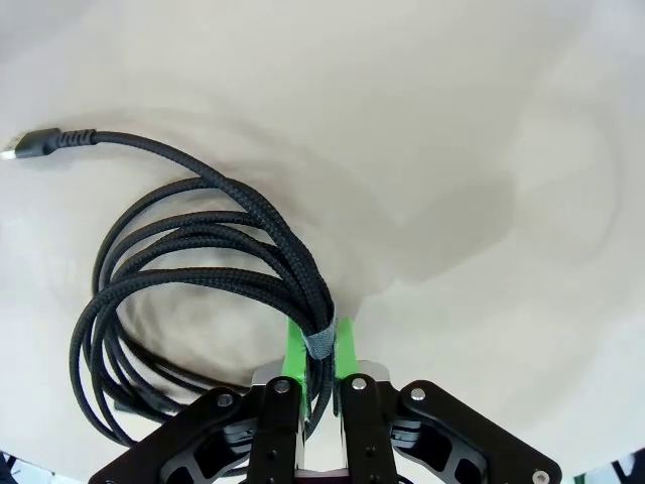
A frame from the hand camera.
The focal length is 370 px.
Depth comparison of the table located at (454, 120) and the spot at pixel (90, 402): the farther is the spot at pixel (90, 402).
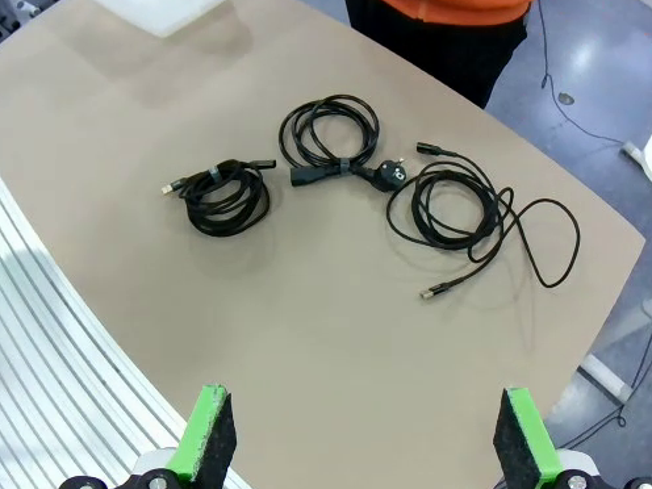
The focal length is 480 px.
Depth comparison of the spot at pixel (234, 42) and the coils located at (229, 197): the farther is the spot at pixel (234, 42).
